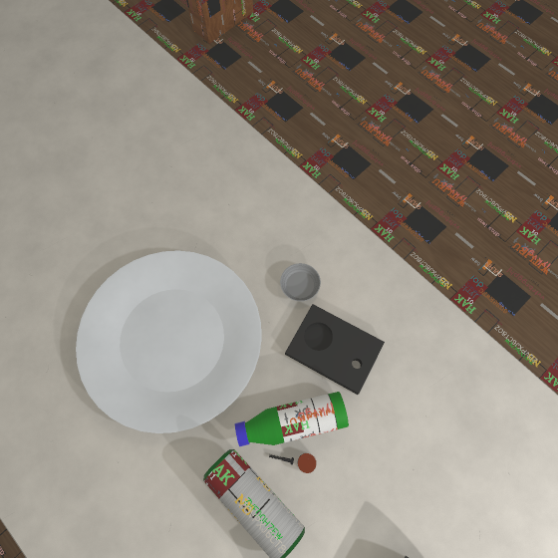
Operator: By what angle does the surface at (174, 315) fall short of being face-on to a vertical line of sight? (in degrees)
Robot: roughly 0 degrees
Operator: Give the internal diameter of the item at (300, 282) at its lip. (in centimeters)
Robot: roughly 5.7 cm
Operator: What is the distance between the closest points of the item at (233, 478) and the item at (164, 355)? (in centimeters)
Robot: roughly 4.6 cm
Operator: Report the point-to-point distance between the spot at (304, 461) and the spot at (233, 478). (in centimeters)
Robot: roughly 9.6 cm
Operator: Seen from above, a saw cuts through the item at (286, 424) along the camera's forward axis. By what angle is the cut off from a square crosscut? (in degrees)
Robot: roughly 13 degrees
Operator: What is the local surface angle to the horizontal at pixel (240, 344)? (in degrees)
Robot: roughly 20 degrees
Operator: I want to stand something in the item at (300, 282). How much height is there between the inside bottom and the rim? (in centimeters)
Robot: roughly 1.3 cm
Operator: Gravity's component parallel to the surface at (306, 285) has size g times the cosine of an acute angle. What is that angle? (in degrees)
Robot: roughly 90 degrees
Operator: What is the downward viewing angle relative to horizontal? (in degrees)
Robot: roughly 70 degrees
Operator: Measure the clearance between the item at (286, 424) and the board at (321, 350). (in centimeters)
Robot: roughly 1.3 cm
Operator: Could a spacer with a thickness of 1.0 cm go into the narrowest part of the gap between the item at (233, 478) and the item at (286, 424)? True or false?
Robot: false
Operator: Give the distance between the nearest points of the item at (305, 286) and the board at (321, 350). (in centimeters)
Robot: roughly 0.7 cm
